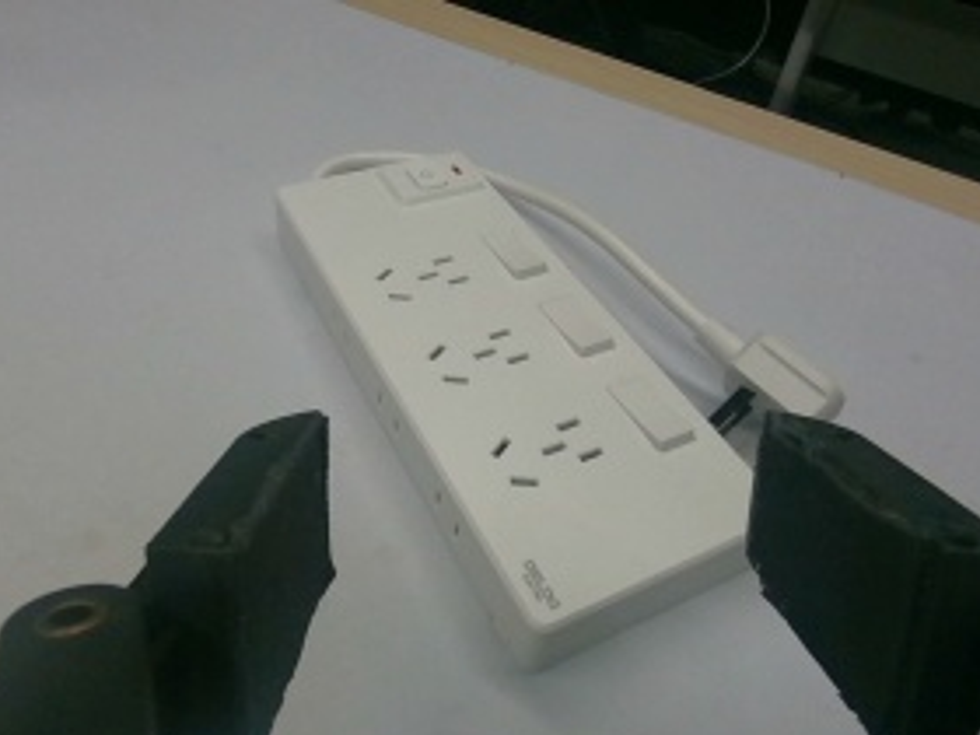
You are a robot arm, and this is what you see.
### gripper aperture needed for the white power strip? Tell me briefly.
Approximately 8.7 centimetres.

